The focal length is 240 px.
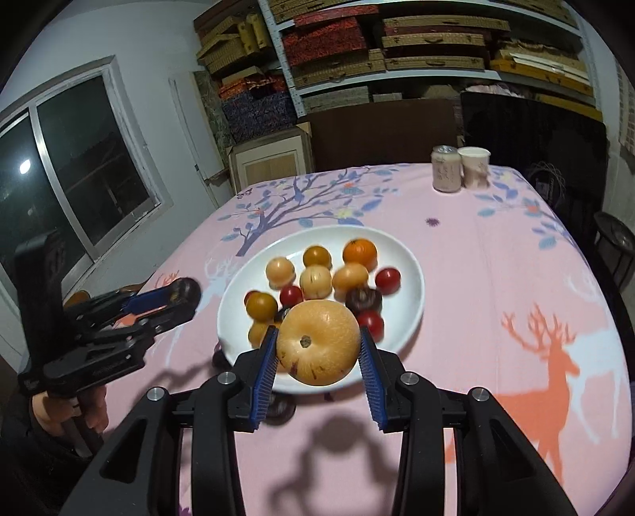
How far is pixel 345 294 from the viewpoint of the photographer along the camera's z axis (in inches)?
11.15

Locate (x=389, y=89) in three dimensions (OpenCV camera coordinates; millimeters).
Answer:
(386, -1001, 1038)

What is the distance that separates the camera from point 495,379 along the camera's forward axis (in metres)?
0.172

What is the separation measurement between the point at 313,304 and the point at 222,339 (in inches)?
7.78

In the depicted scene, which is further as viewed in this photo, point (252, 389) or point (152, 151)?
point (152, 151)

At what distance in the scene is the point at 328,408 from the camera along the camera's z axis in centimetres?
20.8

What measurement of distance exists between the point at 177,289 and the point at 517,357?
33.9cm

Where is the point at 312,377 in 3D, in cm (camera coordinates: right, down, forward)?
(-0.3, 4.6, 9.8)

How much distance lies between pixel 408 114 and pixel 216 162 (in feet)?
4.291

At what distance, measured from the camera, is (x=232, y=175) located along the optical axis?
1579 mm

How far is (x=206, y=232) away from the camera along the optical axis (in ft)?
1.905

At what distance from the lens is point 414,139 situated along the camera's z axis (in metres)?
1.101

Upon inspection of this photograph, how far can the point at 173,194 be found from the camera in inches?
50.59

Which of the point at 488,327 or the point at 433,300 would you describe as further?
the point at 433,300

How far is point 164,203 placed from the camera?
128.2cm

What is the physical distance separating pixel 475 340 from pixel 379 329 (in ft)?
0.355

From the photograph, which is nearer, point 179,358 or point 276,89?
point 179,358

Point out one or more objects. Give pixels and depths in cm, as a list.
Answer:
- yellow fruit [318, 342]: 10.2 cm
